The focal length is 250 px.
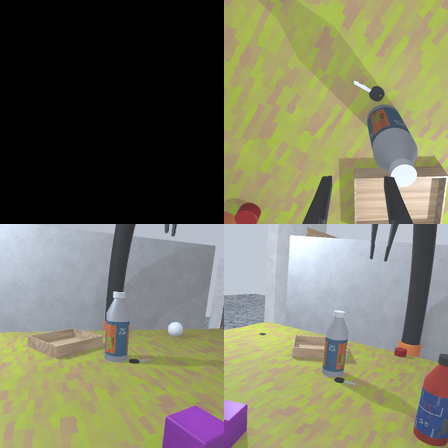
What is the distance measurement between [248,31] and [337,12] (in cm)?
14.1

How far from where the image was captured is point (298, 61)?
0.411 metres

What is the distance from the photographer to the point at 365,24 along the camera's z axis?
38.6cm

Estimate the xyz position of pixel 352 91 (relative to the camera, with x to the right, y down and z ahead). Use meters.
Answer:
(0.028, -0.034, 0.424)

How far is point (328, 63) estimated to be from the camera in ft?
1.344

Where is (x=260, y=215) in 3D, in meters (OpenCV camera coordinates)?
(-0.151, 0.210, 0.521)

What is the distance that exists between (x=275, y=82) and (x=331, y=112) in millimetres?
105

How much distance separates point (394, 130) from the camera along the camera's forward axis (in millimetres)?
325

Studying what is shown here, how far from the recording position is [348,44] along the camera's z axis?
0.398 meters

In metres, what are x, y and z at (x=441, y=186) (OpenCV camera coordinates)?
(0.200, 0.141, 0.464)

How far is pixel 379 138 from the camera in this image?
327mm

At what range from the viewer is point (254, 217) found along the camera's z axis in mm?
494

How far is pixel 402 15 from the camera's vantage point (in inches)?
14.93

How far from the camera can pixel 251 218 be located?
49.5 centimetres
